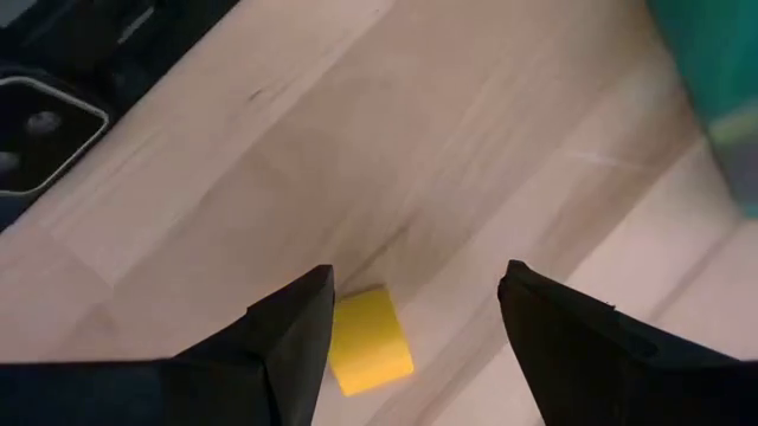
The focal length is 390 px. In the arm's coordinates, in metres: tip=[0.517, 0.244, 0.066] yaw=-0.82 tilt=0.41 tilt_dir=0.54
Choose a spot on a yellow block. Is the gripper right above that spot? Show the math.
Yellow block: at (370, 339)
Where the gripper would land: (389, 262)
Offset right in the picture ≈ -0.009 m
Offset up in the picture ≈ -0.030 m
Picture right, in the arm's axes = (cos(yaw), sin(yaw)) = (cos(-0.82), sin(-0.82)) = (0.682, -0.731)
Picture up, in the arm's axes = (-sin(yaw), cos(yaw)) = (0.731, 0.682)
Move = offset right * picture right + offset up * picture up = -0.009 * (0.682, -0.731) + (-0.030) * (0.731, 0.682) = (-0.028, -0.014) m
Goal = tip + move = (0.517, 0.244) + (-0.028, -0.014) = (0.489, 0.230) m
Length of the move = sqrt((-0.028)^2 + (-0.014)^2) = 0.031 m
Lined up (within 0.02 m)? 0.031 >= 0.02, so no
